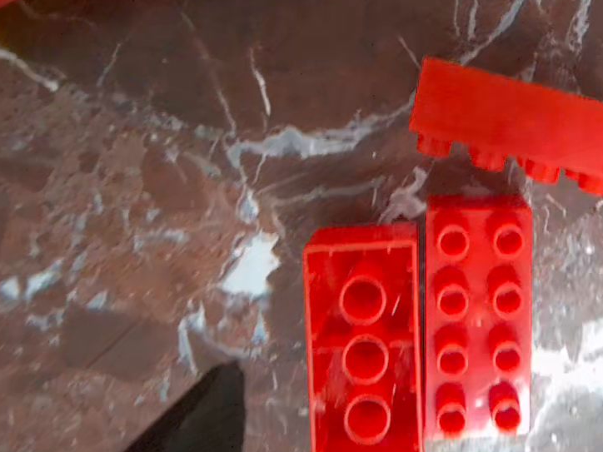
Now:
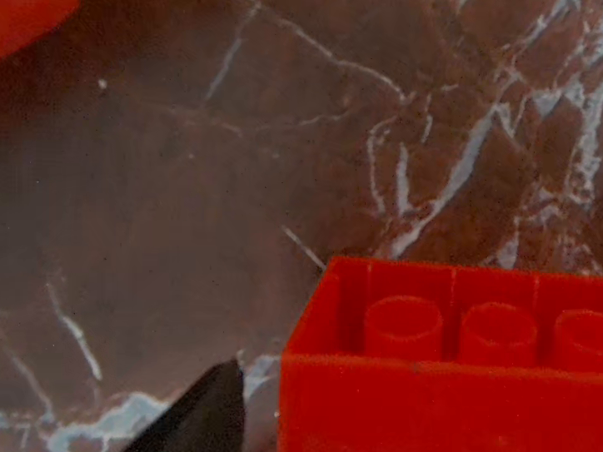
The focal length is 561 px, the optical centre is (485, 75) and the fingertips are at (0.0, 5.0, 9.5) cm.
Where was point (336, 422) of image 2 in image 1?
[447, 97]
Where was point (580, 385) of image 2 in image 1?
[575, 101]
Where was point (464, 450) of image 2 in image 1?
[510, 125]
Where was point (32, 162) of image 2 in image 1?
out of view
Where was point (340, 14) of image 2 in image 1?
out of view
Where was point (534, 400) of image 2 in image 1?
[552, 107]
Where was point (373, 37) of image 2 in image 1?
out of view
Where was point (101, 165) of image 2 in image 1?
out of view
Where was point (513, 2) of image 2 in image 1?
out of view
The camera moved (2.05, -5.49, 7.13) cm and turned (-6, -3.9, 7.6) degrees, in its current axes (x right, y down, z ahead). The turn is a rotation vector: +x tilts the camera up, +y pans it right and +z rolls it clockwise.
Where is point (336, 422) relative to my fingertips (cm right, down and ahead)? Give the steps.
Match in image 1: (447, 97)
Lens distortion: small
With the camera's turn undone = (447, 97) rotated by (6, 3.9, -7.6) degrees = (484, 41)
Shift in y = 41 − 422 = -381 px
Pixels from centre = 41 − 75 = -34 px
Depth = (focal length × move down − pixels from centre × move ahead) ÷ shift = (561 × (-5.49) − (-34) × 7.13) ÷ (-381) = (-3079.89 − (-242.42)) ÷ (-381) = -2837.47 ÷ (-381) = 7.4 cm
Right of the camera ≈ -2.0 cm
Down from the camera ≈ 4.3 cm
From the fingertips = (right, down, depth) − fingertips = (-2.0, 4.3, 7.4) − (0.0, 5.0, 9.5) = (-2.0, -0.7, -2.1) cm
Between the fingers? maybe
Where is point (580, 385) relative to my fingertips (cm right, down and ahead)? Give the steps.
Match in image 1: (575, 101)
Lens distortion: small
With the camera's turn undone = (575, 101) rotated by (6, 3.9, -7.6) degrees = (614, 27)
Shift in y = 27 − 385 = -358 px
Pixels from centre = 27 − 75 = -48 px
Depth = (focal length × move down − pixels from centre × move ahead) ÷ shift = (561 × (-5.49) − (-48) × 7.13) ÷ (-358) = (-3079.89 − (-342.24)) ÷ (-358) = -2737.65 ÷ (-358) = 7.6 cm
Right of the camera ≈ 1.3 cm
Down from the camera ≈ 4.0 cm
From the fingertips = (right, down, depth) − fingertips = (1.3, 4.0, 7.6) − (0.0, 5.0, 9.5) = (1.3, -1.0, -1.9) cm
Between the fingers? no
